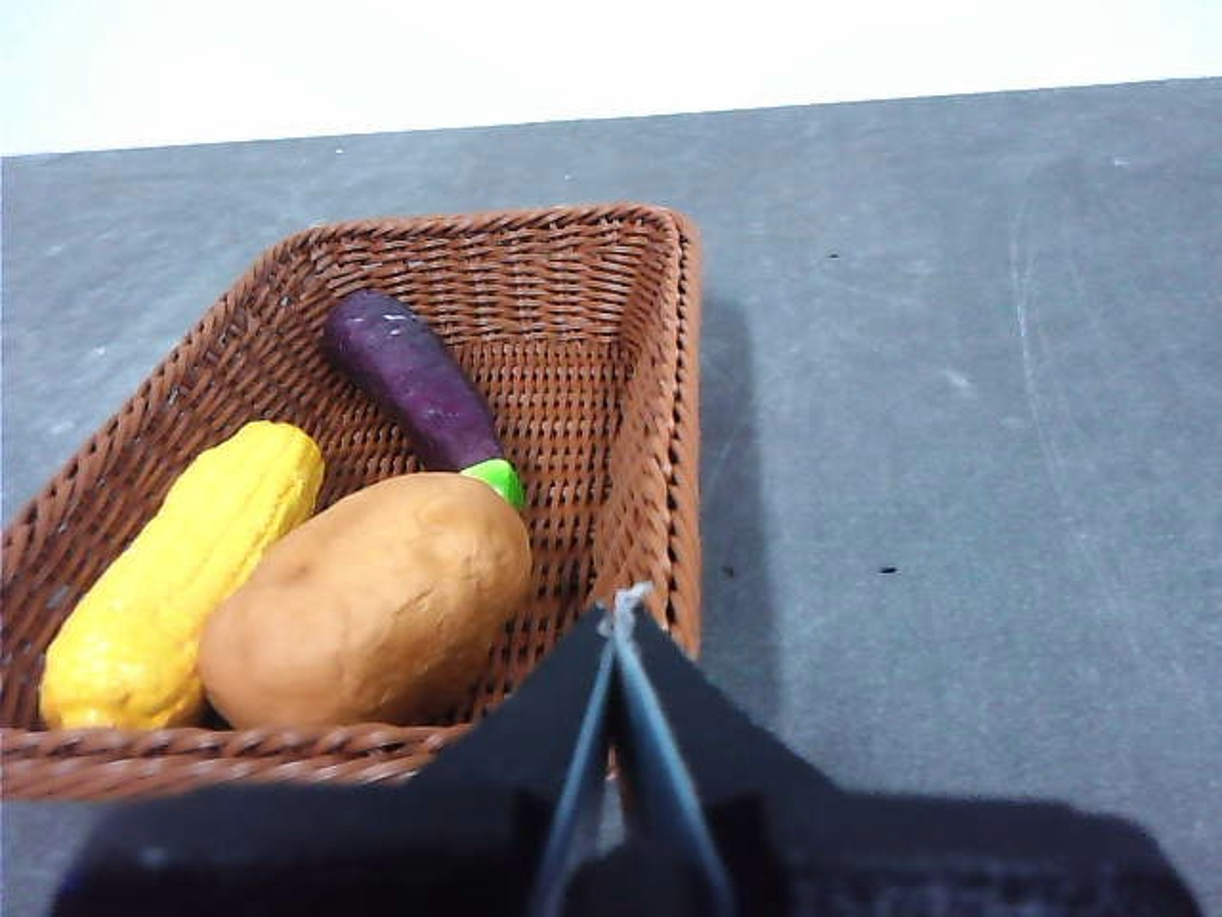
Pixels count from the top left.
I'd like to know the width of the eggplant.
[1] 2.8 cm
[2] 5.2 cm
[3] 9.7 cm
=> 1
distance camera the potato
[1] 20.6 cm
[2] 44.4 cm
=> 1
